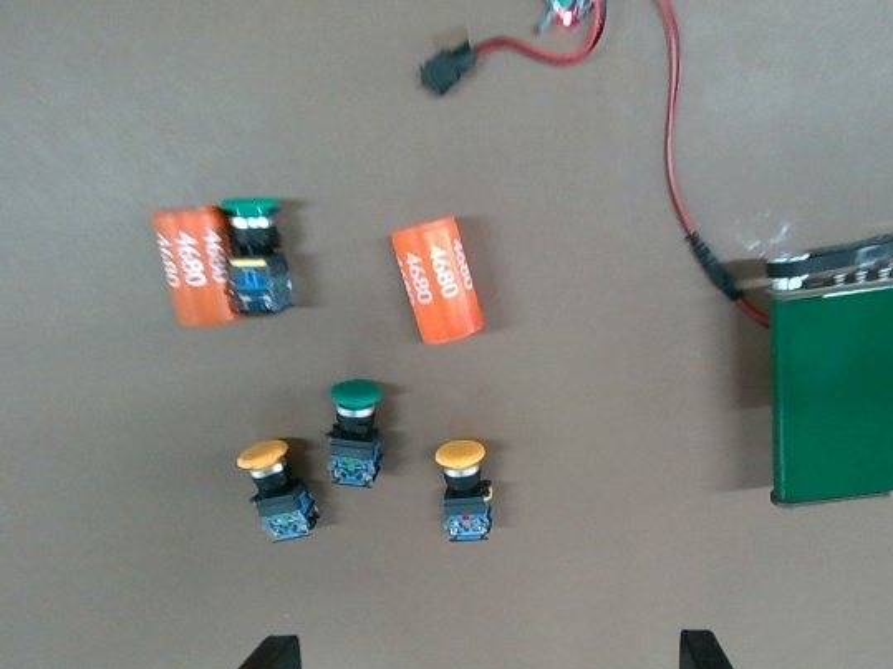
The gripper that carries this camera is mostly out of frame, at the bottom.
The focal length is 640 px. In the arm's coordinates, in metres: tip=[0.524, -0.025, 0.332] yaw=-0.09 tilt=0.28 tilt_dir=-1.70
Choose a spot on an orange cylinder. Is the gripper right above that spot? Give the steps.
Orange cylinder: pixel (433, 260)
Going straight down, the gripper lands at: (525, 323)
Error right in the picture ≈ -0.059 m
Error up in the picture ≈ 0.055 m
Picture right, in the arm's axes = (cos(yaw), sin(yaw)) = (cos(-0.09), sin(-0.09)) = (0.996, -0.090)
Picture up, in the arm's axes = (-sin(yaw), cos(yaw)) = (0.090, 0.996)
Move = error right × picture right + error up × picture up = -0.059 × (0.996, -0.090) + 0.055 × (0.090, 0.996) = (-0.054, 0.060) m
Target = tip + move = (0.524, -0.025) + (-0.054, 0.060) = (0.470, 0.035) m
Distance to move = √((-0.054)² + 0.060²) = 0.081 m
Lined up (within 0.02 m)? 0.081 ≥ 0.02, so no
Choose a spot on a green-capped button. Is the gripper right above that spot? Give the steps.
Green-capped button: pixel (355, 396)
Going straight down, the gripper lands at: (525, 323)
Error right in the picture ≈ -0.127 m
Error up in the picture ≈ -0.047 m
Picture right, in the arm's axes = (cos(yaw), sin(yaw)) = (cos(-0.09), sin(-0.09)) = (0.996, -0.090)
Picture up, in the arm's axes = (-sin(yaw), cos(yaw)) = (0.090, 0.996)
Move = error right × picture right + error up × picture up = -0.127 × (0.996, -0.090) + (-0.047) × (0.090, 0.996) = (-0.131, -0.035) m
Target = tip + move = (0.524, -0.025) + (-0.131, -0.035) = (0.393, -0.060) m
Distance to move = √((-0.131)² + (-0.035)²) = 0.136 m
Lined up (within 0.02 m)? 0.136 ≥ 0.02, so no
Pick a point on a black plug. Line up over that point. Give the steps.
Black plug: pixel (448, 67)
Going straight down, the gripper lands at: (525, 323)
Error right in the picture ≈ -0.046 m
Error up in the picture ≈ 0.176 m
Picture right, in the arm's axes = (cos(yaw), sin(yaw)) = (cos(-0.09), sin(-0.09)) = (0.996, -0.090)
Picture up, in the arm's axes = (-sin(yaw), cos(yaw)) = (0.090, 0.996)
Move = error right × picture right + error up × picture up = -0.046 × (0.996, -0.090) + 0.176 × (0.090, 0.996) = (-0.030, 0.179) m
Target = tip + move = (0.524, -0.025) + (-0.030, 0.179) = (0.494, 0.154) m
Distance to move = √((-0.030)² + 0.179²) = 0.181 m
Lined up to begin with (within 0.02 m)? 0.181 ≥ 0.02, so no
